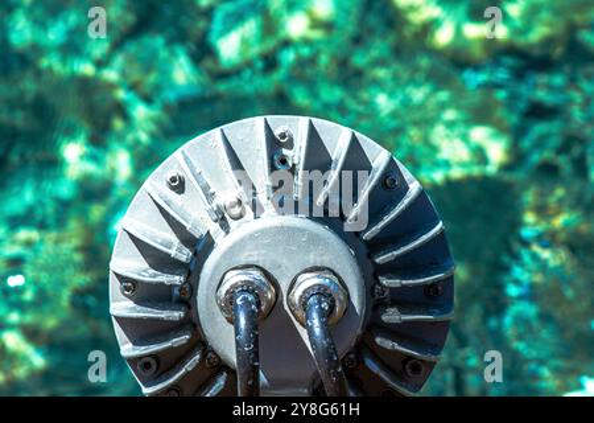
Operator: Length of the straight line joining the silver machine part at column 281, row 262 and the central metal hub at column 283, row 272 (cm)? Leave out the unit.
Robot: 0.4
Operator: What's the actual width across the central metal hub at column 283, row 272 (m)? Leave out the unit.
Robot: 0.066
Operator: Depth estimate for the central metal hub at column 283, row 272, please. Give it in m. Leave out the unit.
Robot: 0.509
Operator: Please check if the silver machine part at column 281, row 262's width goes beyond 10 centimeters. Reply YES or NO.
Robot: YES
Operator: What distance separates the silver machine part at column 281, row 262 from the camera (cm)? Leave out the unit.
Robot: 51.0
